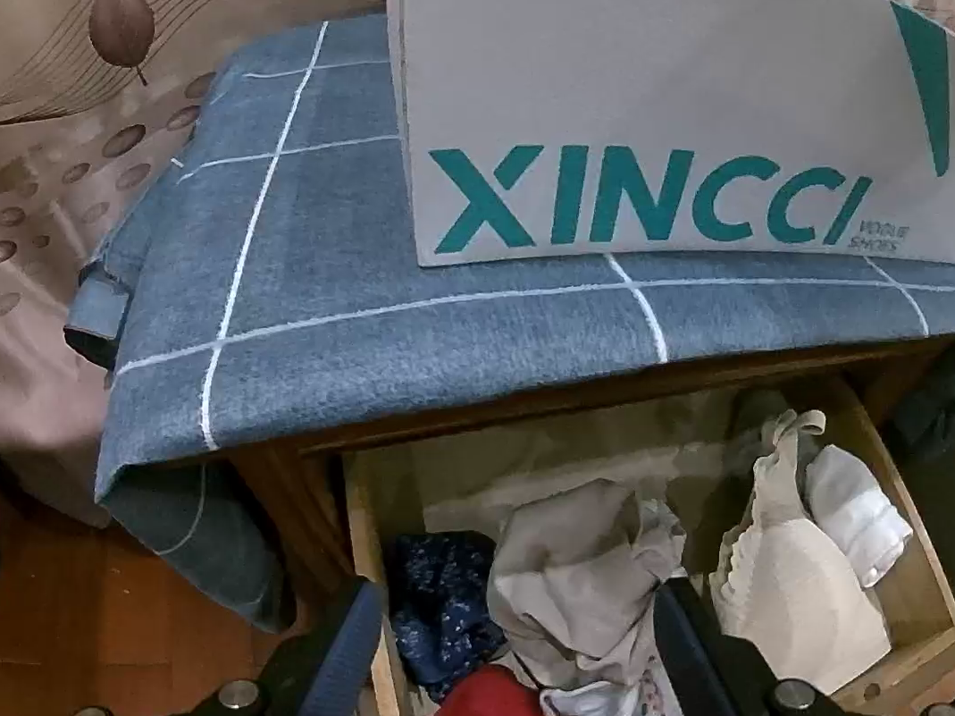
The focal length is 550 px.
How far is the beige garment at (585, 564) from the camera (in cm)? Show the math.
Real size: about 11.7 cm
Endpoints: (552, 687), (609, 481)
Size in pixels = sqrt((609 - 552)^2 + (687 - 481)^2) = 214 px
Depth = focal length * real size / size in pixels = 550 * 11.7 / 214 = 30.1 cm
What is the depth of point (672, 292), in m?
0.169
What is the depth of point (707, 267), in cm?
18.0
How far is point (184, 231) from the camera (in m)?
0.184
